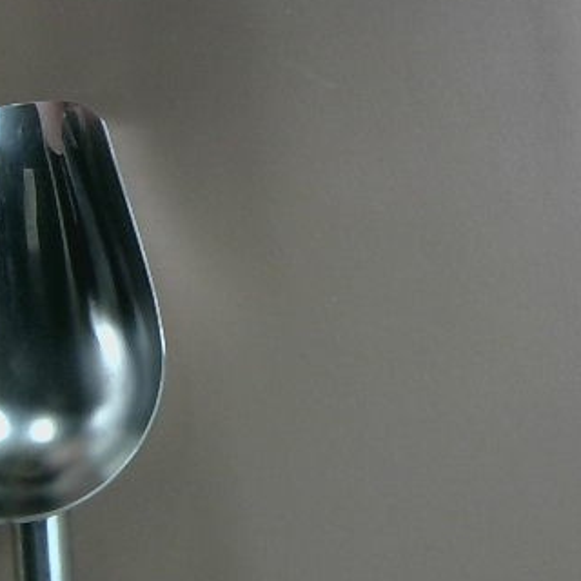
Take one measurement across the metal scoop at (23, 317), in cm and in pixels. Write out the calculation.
Real size ≈ 14.9 cm
Edge pixels: (0, 521), (49, 101)
Apparent size = √((49 - 0)² + (521 - 101)²) = 423 px
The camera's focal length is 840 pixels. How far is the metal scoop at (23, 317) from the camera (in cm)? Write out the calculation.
Depth = focal length · real size / apparent size = 840 · 14.9 / 423 = 29.6 cm
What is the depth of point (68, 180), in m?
0.311
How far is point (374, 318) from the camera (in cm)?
33.5
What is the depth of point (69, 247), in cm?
30.7
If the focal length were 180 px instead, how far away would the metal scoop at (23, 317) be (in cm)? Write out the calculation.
Depth = focal length · real size / apparent size = 180 · 14.9 / 423 = 6.3 cm
